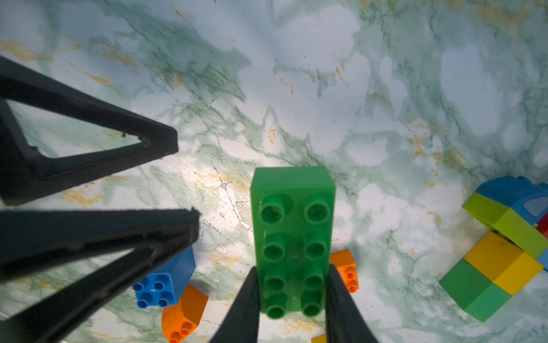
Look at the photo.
* **the green oblong lego brick @ (292,237) camera distance:** 7.6 centimeters
* **gripper opening for the green oblong lego brick @ (292,237):** 3.0 centimeters
* **the green oblong lego brick @ (292,237) size along longest axis:** 6.3 centimeters
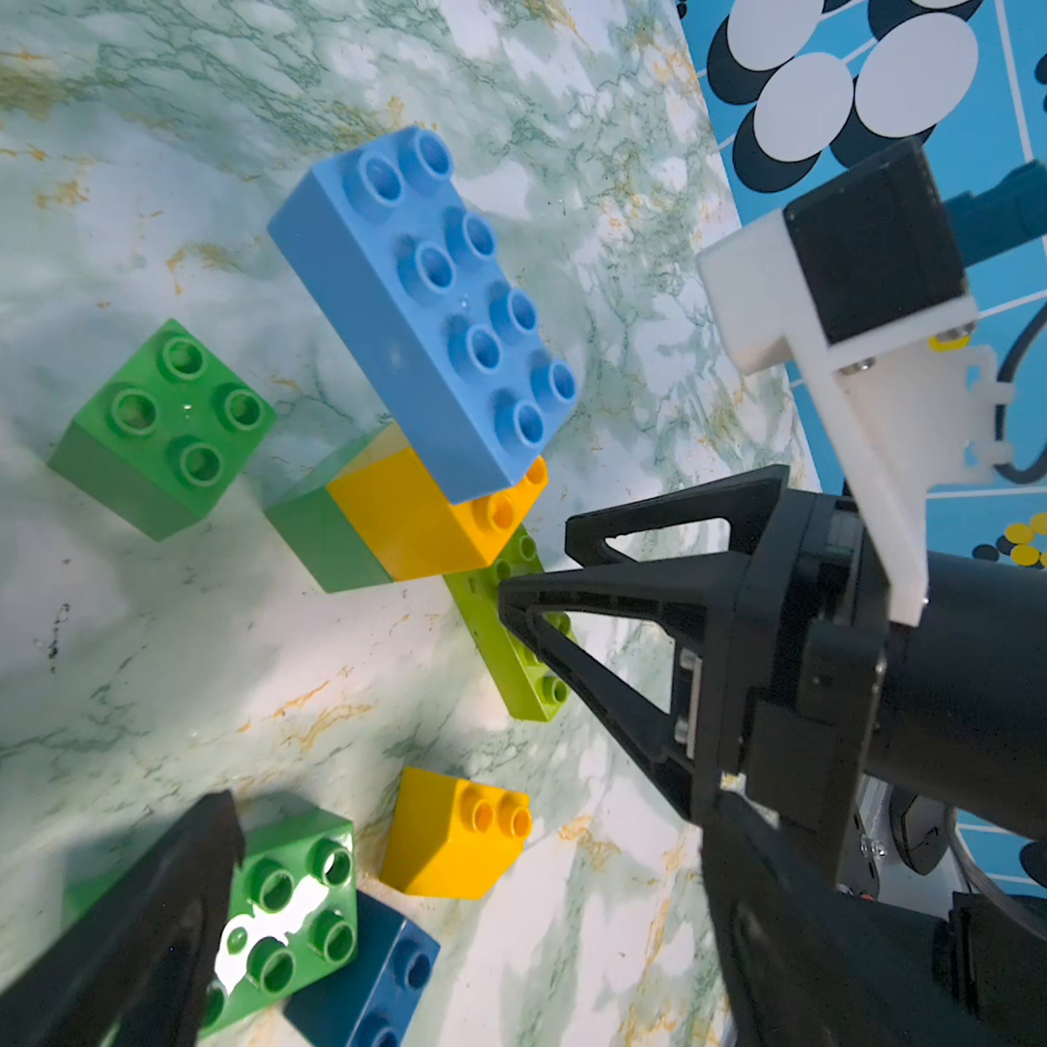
* **the green brick @ (320,546) camera distance:** 17.0 centimeters
* **gripper opening for the blue brick @ (426,297):** 3.6 centimeters
